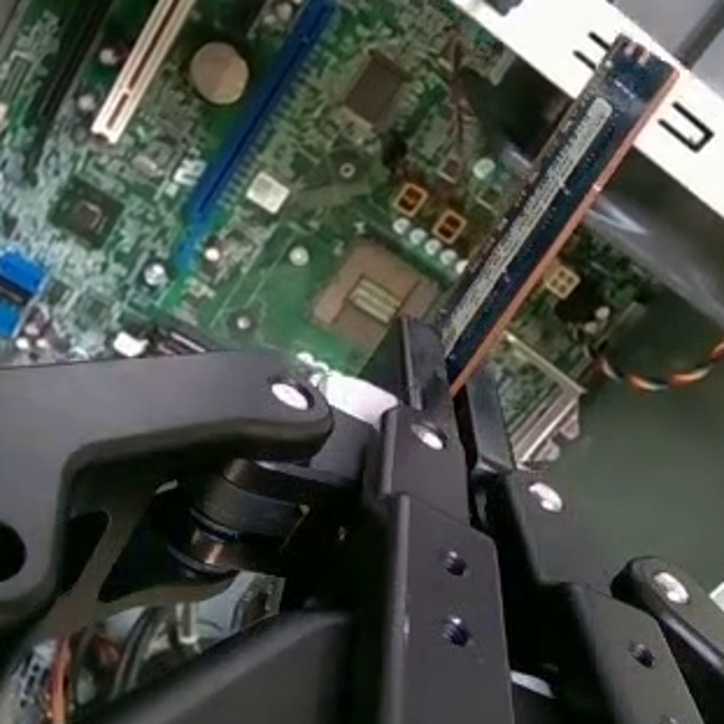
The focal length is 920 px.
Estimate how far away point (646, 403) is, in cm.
34.2
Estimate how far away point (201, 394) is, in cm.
9.9
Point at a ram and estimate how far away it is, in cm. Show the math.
Pixel: (543, 215)
Endpoints: (444, 361), (650, 53)
Span in the image = √((650 − 444)² + (361 − 53)²) = 371 px
Actual span ≈ 5.3 cm
Distance from the camera = focal length × actual span ÷ span in the image = 920 × 5.3 ÷ 371 = 13.1 cm
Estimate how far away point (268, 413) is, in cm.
10.2
